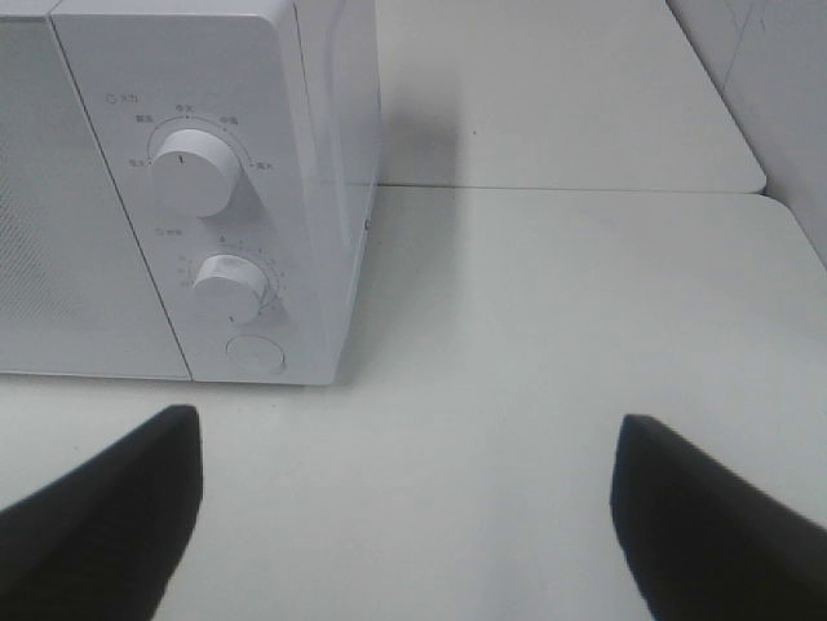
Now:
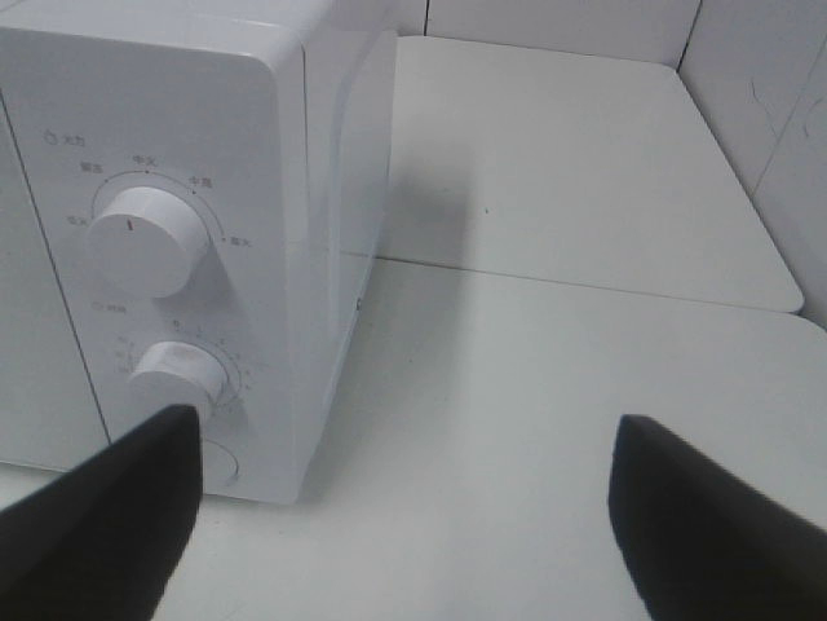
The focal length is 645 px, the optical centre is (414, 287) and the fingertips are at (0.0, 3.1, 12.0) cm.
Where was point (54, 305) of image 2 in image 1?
[126, 236]
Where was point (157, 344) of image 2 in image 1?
[209, 258]
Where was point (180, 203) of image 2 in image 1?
[215, 139]
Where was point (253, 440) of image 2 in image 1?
[294, 332]
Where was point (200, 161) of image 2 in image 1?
[227, 104]
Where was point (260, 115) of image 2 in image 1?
[268, 62]
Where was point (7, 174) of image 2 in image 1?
[79, 131]
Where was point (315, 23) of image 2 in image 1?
out of view
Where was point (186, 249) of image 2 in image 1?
[226, 174]
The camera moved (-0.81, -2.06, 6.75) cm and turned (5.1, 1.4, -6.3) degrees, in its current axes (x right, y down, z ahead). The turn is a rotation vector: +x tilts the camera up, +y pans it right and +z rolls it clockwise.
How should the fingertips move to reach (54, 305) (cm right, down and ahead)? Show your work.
In image 1: (126, 236)
Lens distortion: small
Corrected for the turn = (126, 236) rotated by (-5.1, -1.4, 6.3) degrees = (113, 261)
Parallax in x = 113 - 54 = 59 px
Pixels from centre = 113 - 414 = -301 px
Depth = (focal length * move right - pixels from centre * move ahead) / parallax = (645 * (-0.81) - (-301) * 6.75) / 59 = (-522.45 - (-2031.75)) / 59 = 1509.3 / 59 = 25.6 cm
Right of the camera: about -14.1 cm
Down from the camera: about 0.7 cm
Offset = (right, down, depth) - fingertips = (-14.1, 0.7, 25.6) - (0.0, 3.1, 12.0) = (-14.1, -2.4, 13.6) cm
Between the fingers? no
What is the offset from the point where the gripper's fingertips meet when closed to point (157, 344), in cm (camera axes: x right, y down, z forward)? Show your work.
In image 1: (209, 258)
Lens distortion: small
Corrected for the turn = (209, 258) rotated by (-5.1, -1.4, 6.3) degrees = (193, 292)
Parallax in y = 292 - 344 = -52 px
Pixels from centre = 292 - 287 = 5 px
Depth = (focal length * move down - pixels from centre * move ahead) / parallax = (645 * (-2.06) - 5 * 6.75) / (-52) = (-1328.7 - 33.75) / (-52) = -1362.45 / (-52) = 26.2 cm
Right of the camera = (x - centre x) * depth / focal length = (157 - 414) * 26.2 / 645 = -10.4 cm
Down from the camera = (y - centre y) * depth / focal length = (344 - 287) * 26.2 / 645 = 2.3 cm
Offset = (right, down, depth) - fingertips = (-10.4, 2.3, 26.2) - (0.0, 3.1, 12.0) = (-10.4, -0.8, 14.2) cm
Between the fingers? no
